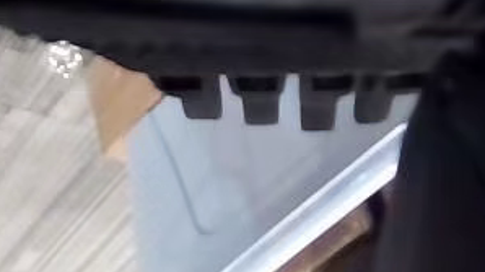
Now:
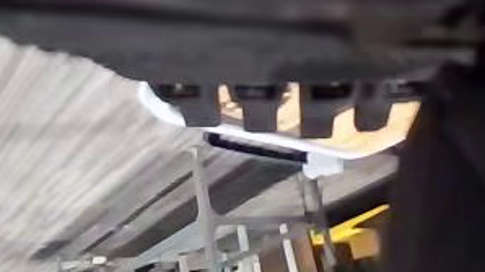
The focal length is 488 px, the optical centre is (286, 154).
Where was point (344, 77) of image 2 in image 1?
on the gripper
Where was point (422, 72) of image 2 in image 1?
on the gripper
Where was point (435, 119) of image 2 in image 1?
on the gripper
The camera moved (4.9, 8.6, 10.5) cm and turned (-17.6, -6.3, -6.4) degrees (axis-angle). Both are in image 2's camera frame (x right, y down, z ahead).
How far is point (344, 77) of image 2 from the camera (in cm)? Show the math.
In image 1: it moves with the camera, so can't triangulate
Estimated depth ≈ 7.4 cm
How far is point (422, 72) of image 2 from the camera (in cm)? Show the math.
In image 1: it moves with the camera, so can't triangulate
Estimated depth ≈ 6.5 cm
